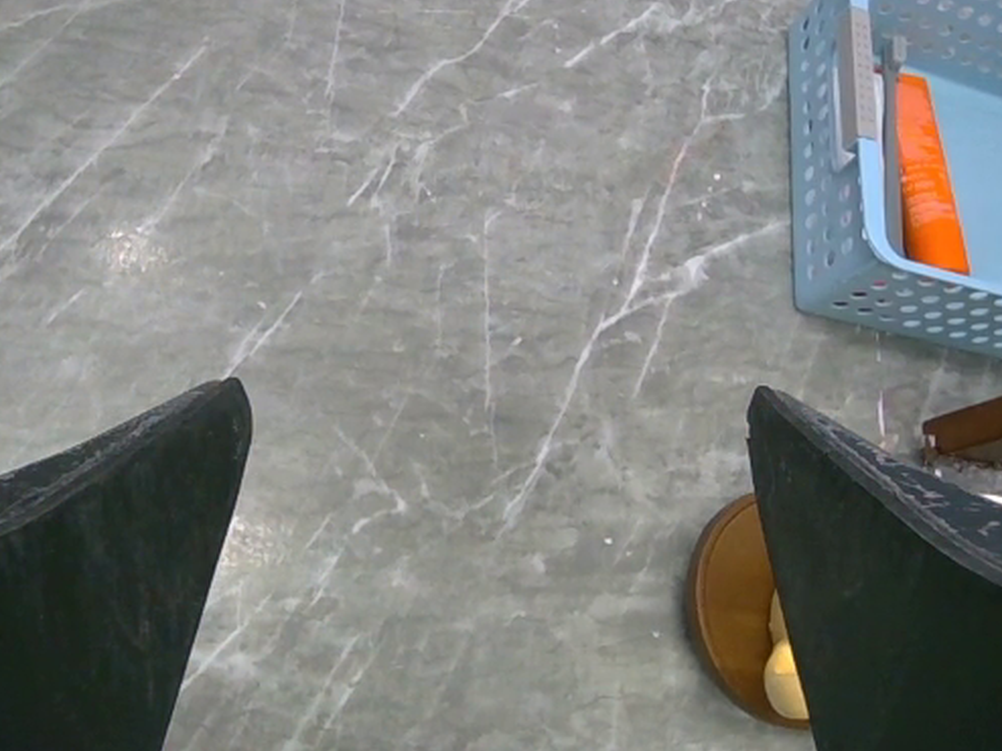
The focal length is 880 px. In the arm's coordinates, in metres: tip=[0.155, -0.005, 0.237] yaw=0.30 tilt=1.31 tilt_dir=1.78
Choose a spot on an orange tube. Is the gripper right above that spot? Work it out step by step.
Orange tube: pixel (929, 203)
Where the gripper would land: (321, 559)
Error right in the picture ≈ 0.307 m
Error up in the picture ≈ 0.204 m
Picture right, in the arm's axes = (cos(yaw), sin(yaw)) = (cos(0.30), sin(0.30)) = (0.955, 0.296)
Picture up, in the arm's axes = (-sin(yaw), cos(yaw)) = (-0.296, 0.955)
Move = error right × picture right + error up × picture up = 0.307 × (0.955, 0.296) + 0.204 × (-0.296, 0.955) = (0.233, 0.286) m
Goal = tip + move = (0.155, -0.005) + (0.233, 0.286) = (0.388, 0.281) m
Length of the move = √(0.233² + 0.286²) = 0.369 m
Lined up (within 0.02 m)? 0.369 ≥ 0.02, so no
